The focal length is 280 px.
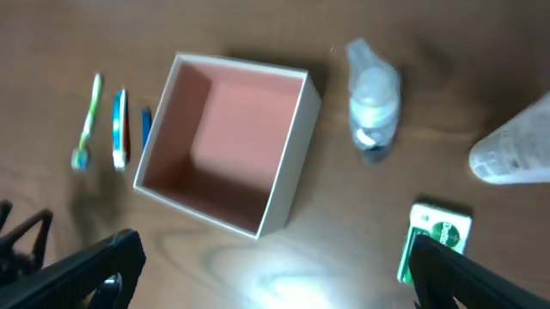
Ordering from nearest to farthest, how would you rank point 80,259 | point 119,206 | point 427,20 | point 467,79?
point 80,259, point 467,79, point 427,20, point 119,206

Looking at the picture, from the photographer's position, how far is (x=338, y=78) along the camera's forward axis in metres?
0.390

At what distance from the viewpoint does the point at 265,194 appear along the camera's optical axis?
399mm

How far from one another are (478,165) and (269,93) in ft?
0.897

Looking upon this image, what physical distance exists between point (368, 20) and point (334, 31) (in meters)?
0.047

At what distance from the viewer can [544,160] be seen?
0.592 ft

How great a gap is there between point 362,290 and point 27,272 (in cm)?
43.1

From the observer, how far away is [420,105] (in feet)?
1.143

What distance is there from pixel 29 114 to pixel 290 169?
64.5cm

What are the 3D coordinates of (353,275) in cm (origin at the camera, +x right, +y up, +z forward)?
(10.1, -15.3, 34.6)

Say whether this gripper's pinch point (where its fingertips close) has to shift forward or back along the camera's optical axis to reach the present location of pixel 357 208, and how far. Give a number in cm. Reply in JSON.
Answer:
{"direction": "forward", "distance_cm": 26.1}

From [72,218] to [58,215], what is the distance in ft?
0.139

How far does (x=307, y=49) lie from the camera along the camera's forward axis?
0.413 m

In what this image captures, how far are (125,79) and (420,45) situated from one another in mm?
507

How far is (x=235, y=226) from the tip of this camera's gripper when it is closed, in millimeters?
228

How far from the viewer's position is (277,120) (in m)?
0.410

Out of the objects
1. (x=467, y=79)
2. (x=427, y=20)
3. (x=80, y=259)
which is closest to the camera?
(x=80, y=259)

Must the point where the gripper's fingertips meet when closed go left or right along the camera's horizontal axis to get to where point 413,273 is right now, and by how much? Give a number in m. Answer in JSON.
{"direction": "right", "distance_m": 0.047}

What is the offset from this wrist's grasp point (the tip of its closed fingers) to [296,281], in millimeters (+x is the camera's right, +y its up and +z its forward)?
(31, -135, 274)

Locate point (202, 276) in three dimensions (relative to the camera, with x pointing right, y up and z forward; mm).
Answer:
(-105, -185, 415)

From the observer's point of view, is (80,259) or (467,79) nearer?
(80,259)

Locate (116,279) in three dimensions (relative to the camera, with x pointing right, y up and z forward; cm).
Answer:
(-4.7, -3.8, 8.3)

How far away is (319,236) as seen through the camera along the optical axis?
0.367m

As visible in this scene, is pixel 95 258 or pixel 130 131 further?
pixel 130 131

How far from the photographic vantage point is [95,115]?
0.546 metres

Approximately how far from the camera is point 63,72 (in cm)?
60.3
